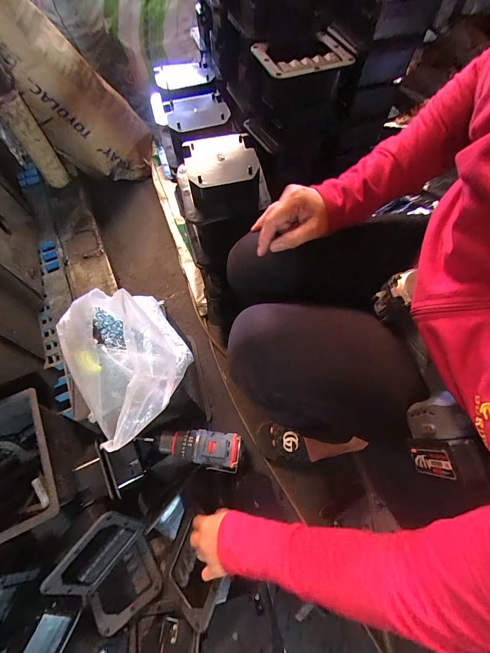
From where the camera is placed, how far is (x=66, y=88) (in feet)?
3.365

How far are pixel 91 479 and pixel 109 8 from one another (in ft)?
7.206

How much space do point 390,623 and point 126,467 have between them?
0.504m

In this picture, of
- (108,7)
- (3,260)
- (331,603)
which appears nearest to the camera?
(331,603)

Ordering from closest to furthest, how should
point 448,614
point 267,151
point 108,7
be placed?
point 448,614 < point 267,151 < point 108,7

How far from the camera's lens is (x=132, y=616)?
1.816 feet

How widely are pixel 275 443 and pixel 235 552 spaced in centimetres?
29.9

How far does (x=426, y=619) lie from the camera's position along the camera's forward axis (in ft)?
0.843

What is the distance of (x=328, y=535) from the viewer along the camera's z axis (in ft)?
1.226

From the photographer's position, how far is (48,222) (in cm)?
99.3

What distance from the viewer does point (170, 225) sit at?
1.039 m

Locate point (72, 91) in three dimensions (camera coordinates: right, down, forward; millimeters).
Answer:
(-606, -825, 1040)

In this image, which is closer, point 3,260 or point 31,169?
point 3,260

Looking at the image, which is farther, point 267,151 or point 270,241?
point 267,151

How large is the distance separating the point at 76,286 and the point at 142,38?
1.886 metres

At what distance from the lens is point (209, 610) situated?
0.493m

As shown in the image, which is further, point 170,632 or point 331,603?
point 170,632

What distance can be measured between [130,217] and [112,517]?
1.213m

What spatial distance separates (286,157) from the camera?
0.665m

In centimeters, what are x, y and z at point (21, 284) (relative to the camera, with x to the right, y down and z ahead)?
(-58.8, -11.1, 77.9)

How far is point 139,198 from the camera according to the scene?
1.306 m

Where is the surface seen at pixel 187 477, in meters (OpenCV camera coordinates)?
(-0.126, 0.331, 0.647)

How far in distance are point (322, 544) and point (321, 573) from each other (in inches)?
1.19
